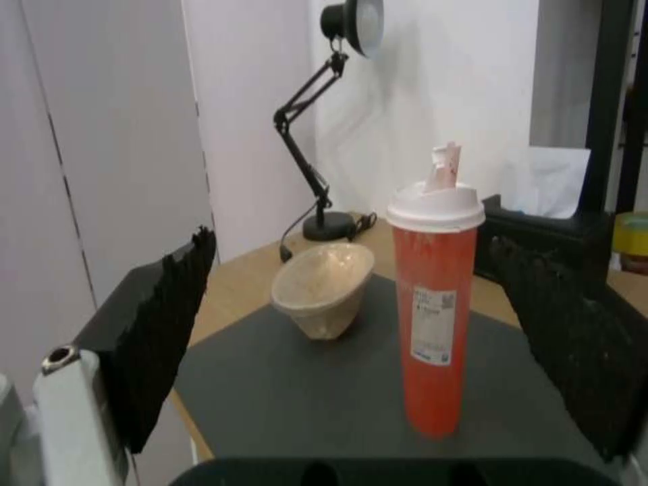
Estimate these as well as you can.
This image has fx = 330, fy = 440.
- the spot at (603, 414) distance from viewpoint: 7.8 centimeters.
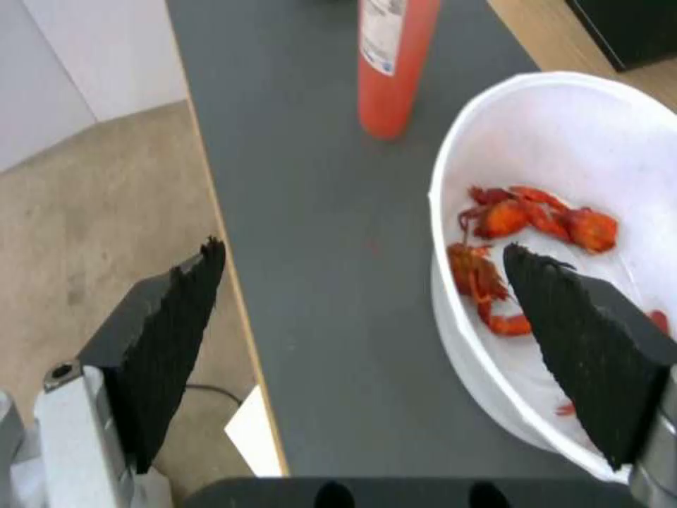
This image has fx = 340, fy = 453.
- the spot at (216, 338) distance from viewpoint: 101.7 centimeters.
